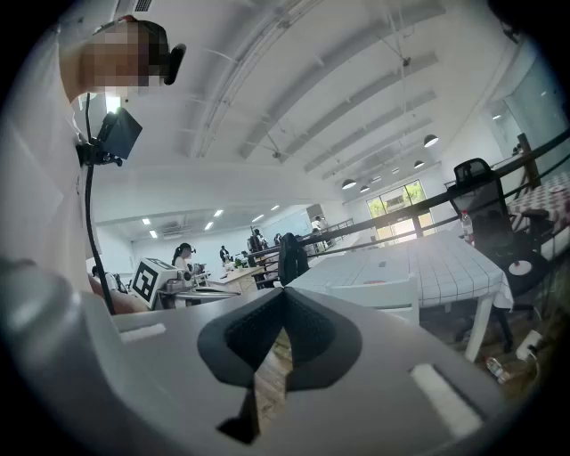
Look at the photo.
[request] the depth at the chair at pixel column 383, row 295, in meters?
[reply] That's 0.42 meters.
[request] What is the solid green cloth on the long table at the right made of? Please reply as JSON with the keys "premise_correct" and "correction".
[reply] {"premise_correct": false, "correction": "The cloth on that table is not solid green; it is white with a thin dark grid pattern. Its material can't be told for sure from the photo."}
[request] Estimate the distance between the camera and the point at column 363, row 129. Report lengths in meters.
[reply] Maybe 3.40 meters.
[request] depth of the point at column 169, row 230
Report lengths in meters.
[reply] Somewhere near 4.23 meters.
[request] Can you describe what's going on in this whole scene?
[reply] This is a fisheye view of a bright, white-ceilinged workspace, with a gripper's dark fingers in the foreground. A person with a blurred face is close by on the left, and other people are further back near desks. On the right there are a table with a white grid-patterned cloth, a black mesh-backed chair and a dark railing.
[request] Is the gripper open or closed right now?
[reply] The gripper looks closed or nearly so, with its dark fingers meeting at the tips.
[request] Less than 0.9 meters from the camera: is that where the point at column 292, row 254 is?
[reply] no
